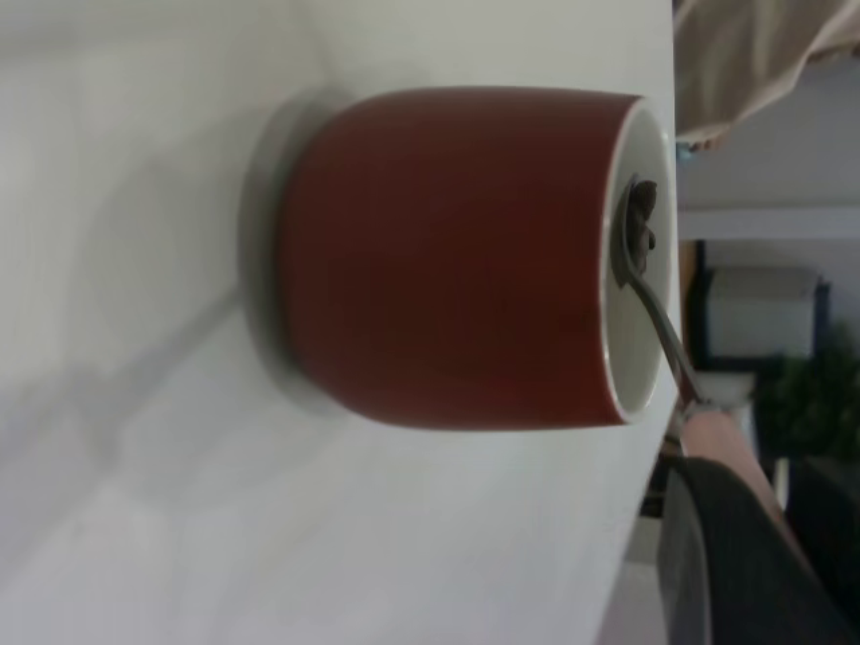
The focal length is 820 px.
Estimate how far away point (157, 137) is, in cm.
18.2
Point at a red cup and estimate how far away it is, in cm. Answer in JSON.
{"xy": [444, 257], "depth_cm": 18.2}
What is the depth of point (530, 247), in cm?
17.4
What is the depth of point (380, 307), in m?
0.191
